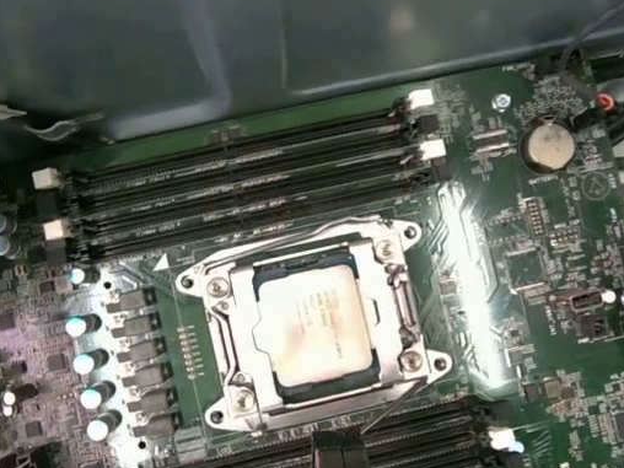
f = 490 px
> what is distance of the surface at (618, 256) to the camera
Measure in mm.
209 millimetres.
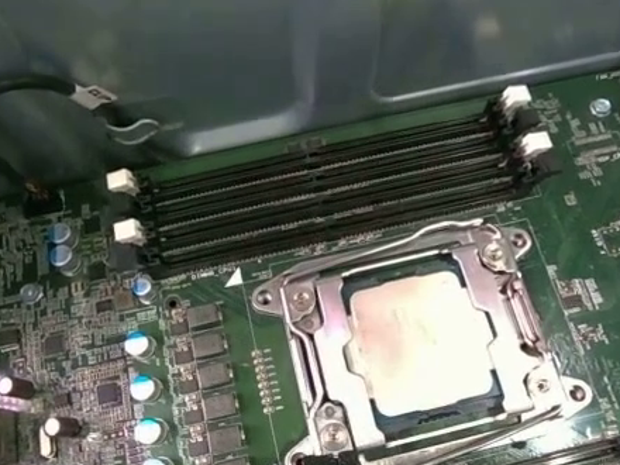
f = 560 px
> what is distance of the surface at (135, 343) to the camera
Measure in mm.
182 millimetres.
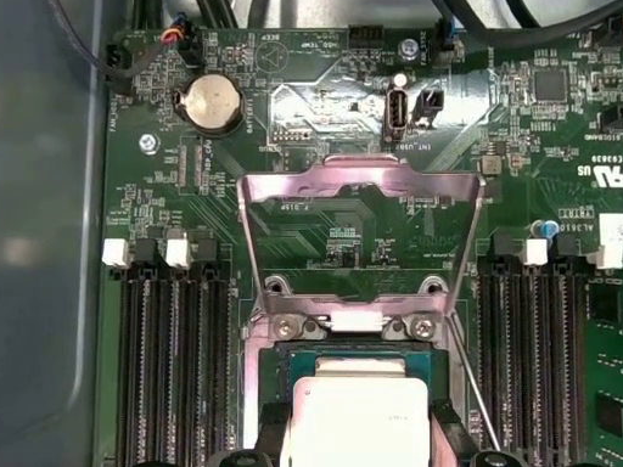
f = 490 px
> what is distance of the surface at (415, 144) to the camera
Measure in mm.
173 millimetres.
